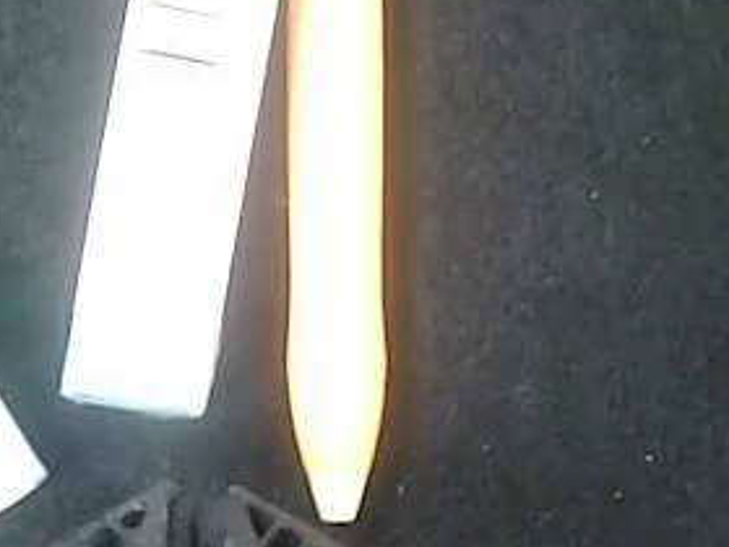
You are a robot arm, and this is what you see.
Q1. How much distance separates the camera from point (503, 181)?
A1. 15.5 cm

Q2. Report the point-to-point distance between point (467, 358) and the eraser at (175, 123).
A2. 4.7 cm

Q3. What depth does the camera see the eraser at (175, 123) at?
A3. 14.5 cm

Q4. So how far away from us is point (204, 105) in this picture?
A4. 14.5 cm

